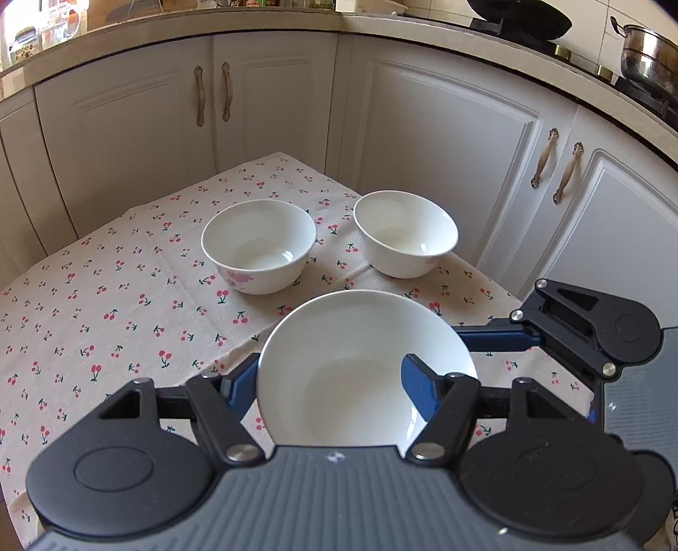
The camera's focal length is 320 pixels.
Need to know how much deeper the pink flower near 240,277 is than the white bowl near 351,373. Write numbers in words.
Answer:
Eighty-six millimetres.
Is it the case that the spot at pixel 261,154 is closer to the camera than the cherry-print tablecloth near 106,318? Write 1 for yes and 0 for no.
Answer:
0
Distance of the spot at pixel 290,175 from the lens? Write numbers in words.
Answer:
Four hundred fifty-seven millimetres.
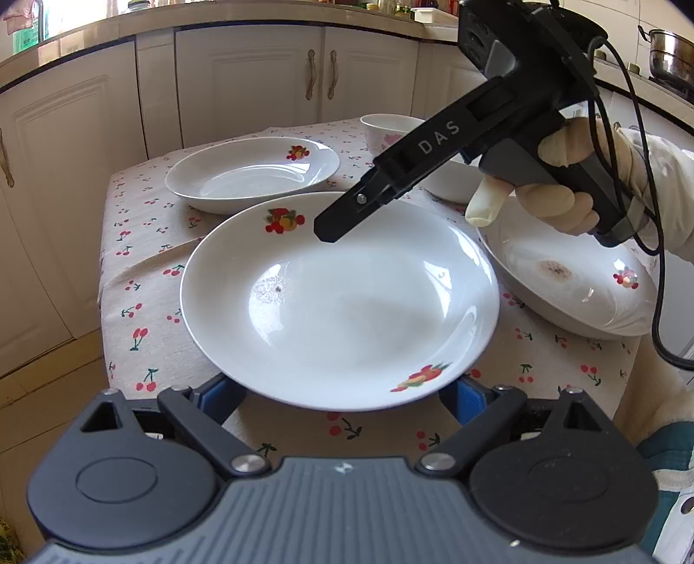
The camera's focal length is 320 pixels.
Need to know how much deeper the plain white bowl near 451,182 is than the white deep plate near 347,304. Write numbers in words.
Answer:
One hundred one millimetres.
Is it the case that the spot at pixel 156,166 is closer to the camera than the cherry-print tablecloth near 143,260? Write 1 for yes and 0 for no.
Answer:
0
Distance of the pink-flowered bowl near 386,130 from the lens? Write numbers in words.
Answer:
Three hundred forty-one millimetres.
